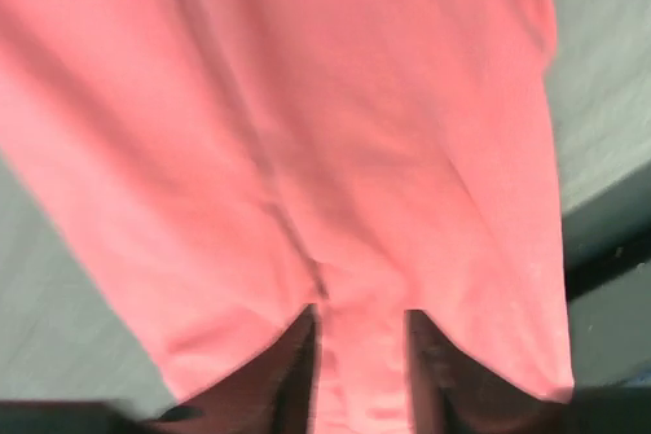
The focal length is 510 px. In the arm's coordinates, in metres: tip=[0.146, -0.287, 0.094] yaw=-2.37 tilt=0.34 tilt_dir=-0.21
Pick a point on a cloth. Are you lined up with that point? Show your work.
Cloth: pixel (253, 130)
Going straight down, the gripper lands at: (402, 195)
Offset right in the picture: about -0.058 m
Offset up in the picture: about 0.028 m
Picture right, in the arm's axes = (cos(yaw), sin(yaw)) = (cos(-2.37), sin(-2.37)) = (-0.717, -0.697)
Picture up, in the arm's axes = (-sin(yaw), cos(yaw)) = (0.697, -0.717)
Move = offset right * picture right + offset up * picture up = -0.058 * (-0.717, -0.697) + 0.028 * (0.697, -0.717) = (0.061, 0.020) m
New position = tip + move = (0.146, -0.287) + (0.061, 0.020) = (0.207, -0.267) m
Distance to move = sqrt(0.061^2 + 0.020^2) = 0.064 m
Lined up (within 0.02 m)? 0.064 >= 0.02, so no
